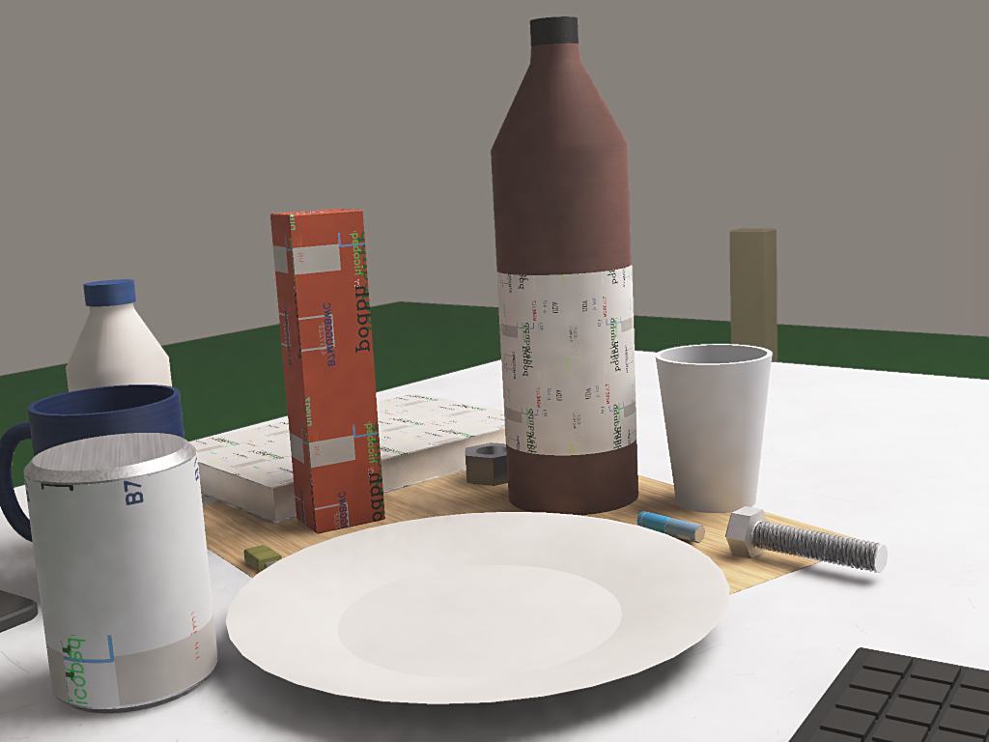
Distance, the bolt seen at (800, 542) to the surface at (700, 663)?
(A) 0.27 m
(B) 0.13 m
(B)
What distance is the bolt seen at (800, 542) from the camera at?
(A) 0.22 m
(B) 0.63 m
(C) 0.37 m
(B)
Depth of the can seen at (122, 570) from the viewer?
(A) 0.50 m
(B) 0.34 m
(A)
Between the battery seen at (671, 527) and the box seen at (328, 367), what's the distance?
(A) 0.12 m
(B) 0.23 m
(B)
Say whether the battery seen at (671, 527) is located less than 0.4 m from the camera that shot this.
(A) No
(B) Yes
(A)
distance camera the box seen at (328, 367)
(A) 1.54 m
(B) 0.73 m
(B)
